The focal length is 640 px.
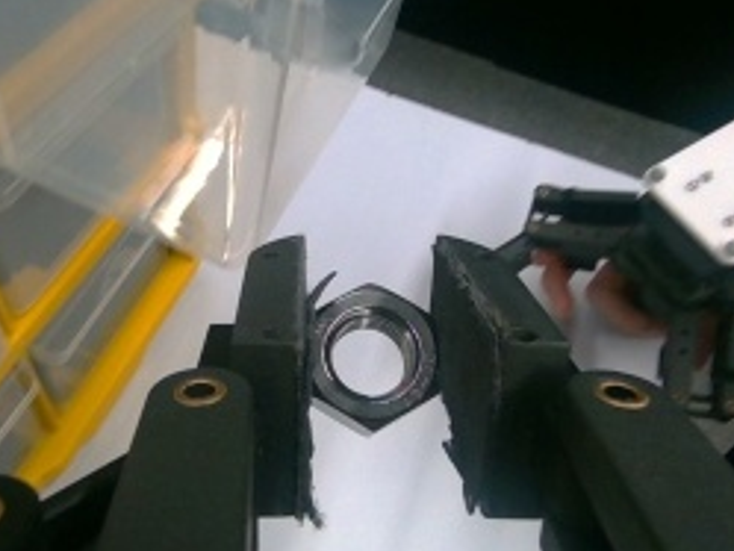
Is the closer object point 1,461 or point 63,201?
point 63,201

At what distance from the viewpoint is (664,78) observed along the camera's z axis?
1.406 m

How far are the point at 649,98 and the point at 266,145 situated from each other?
1.527m

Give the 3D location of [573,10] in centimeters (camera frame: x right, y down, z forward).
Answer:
(42.7, -55.3, 134.5)

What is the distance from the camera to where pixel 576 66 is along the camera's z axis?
145.2cm

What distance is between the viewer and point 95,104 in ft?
0.422

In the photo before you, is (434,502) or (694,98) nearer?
(434,502)

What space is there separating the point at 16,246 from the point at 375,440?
0.739 ft

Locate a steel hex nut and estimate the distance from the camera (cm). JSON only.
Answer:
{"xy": [372, 366], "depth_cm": 39.4}

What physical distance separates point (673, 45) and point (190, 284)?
4.218 ft

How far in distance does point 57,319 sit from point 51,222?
1.79 inches

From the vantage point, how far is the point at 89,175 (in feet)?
0.486

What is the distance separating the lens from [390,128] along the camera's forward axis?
20.34 inches

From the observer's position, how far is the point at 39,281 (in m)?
0.238

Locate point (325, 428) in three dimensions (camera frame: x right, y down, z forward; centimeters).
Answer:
(-2.4, 8.7, 36.6)

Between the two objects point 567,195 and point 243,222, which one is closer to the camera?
point 243,222

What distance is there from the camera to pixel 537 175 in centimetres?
51.7

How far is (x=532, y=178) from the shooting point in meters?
0.514
